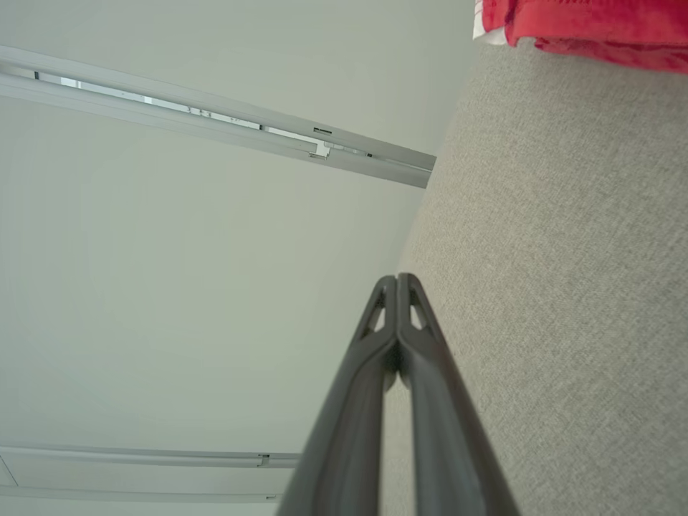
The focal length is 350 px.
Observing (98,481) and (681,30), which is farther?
(98,481)

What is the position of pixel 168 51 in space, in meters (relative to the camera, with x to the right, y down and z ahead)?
(-0.288, -0.340, 0.603)

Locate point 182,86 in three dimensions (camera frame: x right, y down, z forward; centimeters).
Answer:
(-27.5, -29.3, 62.6)

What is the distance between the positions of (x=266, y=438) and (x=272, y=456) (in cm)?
8.5

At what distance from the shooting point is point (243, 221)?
756mm

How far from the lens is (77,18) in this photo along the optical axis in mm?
574

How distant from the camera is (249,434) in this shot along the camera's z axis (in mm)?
1069

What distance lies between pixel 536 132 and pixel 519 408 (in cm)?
16.4

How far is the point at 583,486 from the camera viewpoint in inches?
5.52

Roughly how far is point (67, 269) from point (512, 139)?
2.925 feet

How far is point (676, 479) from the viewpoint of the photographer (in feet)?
0.347

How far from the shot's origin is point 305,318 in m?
0.884

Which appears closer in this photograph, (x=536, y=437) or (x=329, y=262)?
(x=536, y=437)

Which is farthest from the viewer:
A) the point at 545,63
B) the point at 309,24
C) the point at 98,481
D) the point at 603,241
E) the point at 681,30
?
the point at 98,481

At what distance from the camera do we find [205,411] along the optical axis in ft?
3.318

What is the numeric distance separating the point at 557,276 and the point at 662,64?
0.102 meters

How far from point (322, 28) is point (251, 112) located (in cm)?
18.9

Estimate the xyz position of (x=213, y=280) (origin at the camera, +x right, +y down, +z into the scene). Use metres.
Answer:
(-0.287, 0.051, 0.819)

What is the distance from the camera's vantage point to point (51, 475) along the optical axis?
1.073 m

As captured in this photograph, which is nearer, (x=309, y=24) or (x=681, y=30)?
(x=681, y=30)

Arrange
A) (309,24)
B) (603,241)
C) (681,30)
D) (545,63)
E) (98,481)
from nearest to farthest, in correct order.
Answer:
(681,30) < (603,241) < (545,63) < (309,24) < (98,481)

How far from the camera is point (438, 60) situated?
621mm

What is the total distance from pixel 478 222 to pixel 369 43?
0.496 m
